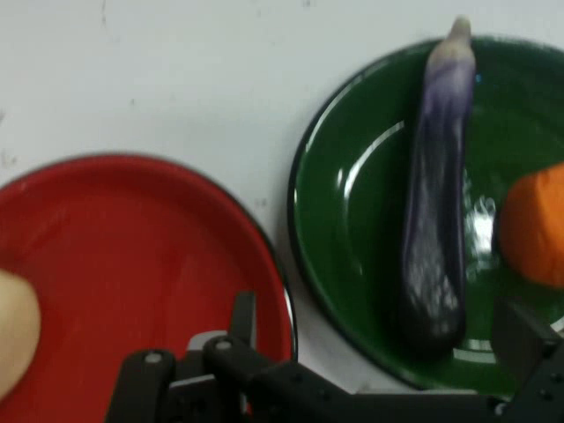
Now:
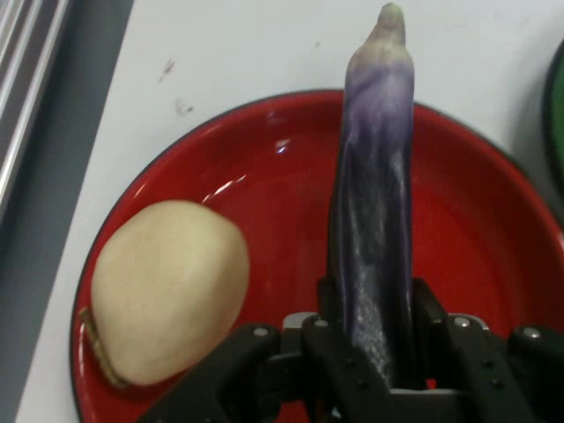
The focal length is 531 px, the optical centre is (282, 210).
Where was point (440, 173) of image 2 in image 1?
[215, 227]
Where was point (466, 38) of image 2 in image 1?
[256, 103]
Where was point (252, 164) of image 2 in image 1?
[61, 216]
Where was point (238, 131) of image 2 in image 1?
[41, 189]
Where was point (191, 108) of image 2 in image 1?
[14, 160]
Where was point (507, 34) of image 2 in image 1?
[289, 101]
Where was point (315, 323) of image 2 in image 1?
on the gripper
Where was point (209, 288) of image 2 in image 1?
out of view
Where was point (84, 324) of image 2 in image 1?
out of view
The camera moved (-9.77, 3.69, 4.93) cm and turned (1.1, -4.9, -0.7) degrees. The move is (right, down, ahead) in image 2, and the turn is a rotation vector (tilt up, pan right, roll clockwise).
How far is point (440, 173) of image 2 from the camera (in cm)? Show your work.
Same point in image 1: (215, 227)
Lens distortion: small
With the camera's turn undone = (215, 227) rotated by (-1.1, 4.9, 0.7) degrees = (260, 237)
Shift in x = 260 - 440 = -180 px
Pixels from centre = 260 - 282 = -22 px
Depth = (focal length * move right - pixels from centre * move ahead) / shift = (531 * (-9.77) - (-22) * 4.93) / (-180) = (-5187.87 - (-108.46)) / (-180) = -5079.41 / (-180) = 28.2 cm
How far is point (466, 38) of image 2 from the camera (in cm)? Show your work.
Same point in image 1: (256, 103)
Lens distortion: small
With the camera's turn undone = (256, 103) rotated by (-1.1, 4.9, 0.7) degrees = (303, 114)
Shift in x = 303 - 466 = -163 px
Pixels from centre = 303 - 282 = 21 px
Depth = (focal length * move right - pixels from centre * move ahead) / shift = (531 * (-9.77) - 21 * 4.93) / (-163) = (-5187.87 - 103.53) / (-163) = -5291.4 / (-163) = 32.5 cm
